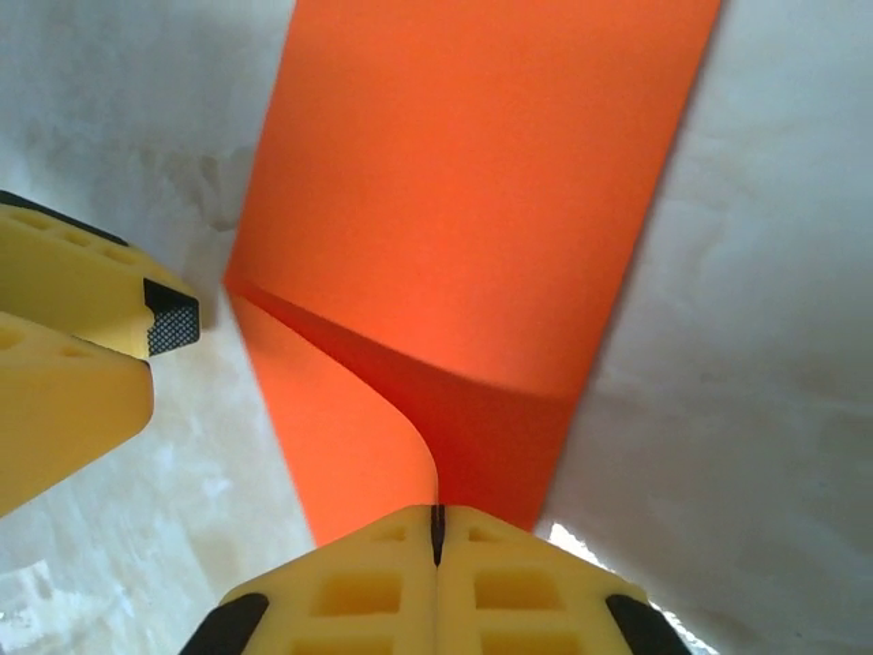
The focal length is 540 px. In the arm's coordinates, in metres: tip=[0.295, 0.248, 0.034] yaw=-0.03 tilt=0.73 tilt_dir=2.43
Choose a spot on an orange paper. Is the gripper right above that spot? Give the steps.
Orange paper: pixel (459, 163)
Going straight down, the gripper lands at: (501, 500)
Gap right in the picture ≈ -0.008 m
Gap up in the picture ≈ 0.071 m
Picture right, in the arm's axes = (cos(yaw), sin(yaw)) = (cos(-0.03), sin(-0.03)) = (1.000, -0.030)
Picture up, in the arm's axes = (-sin(yaw), cos(yaw)) = (0.030, 1.000)
Move = gap right × picture right + gap up × picture up = -0.008 × (1.000, -0.030) + 0.071 × (0.030, 1.000) = (-0.006, 0.071) m
Target = tip + move = (0.295, 0.248) + (-0.006, 0.071) = (0.289, 0.319) m
Distance to move = √((-0.006)² + 0.071²) = 0.071 m
Lined up (within 0.02 m)? 0.071 ≥ 0.02, so no
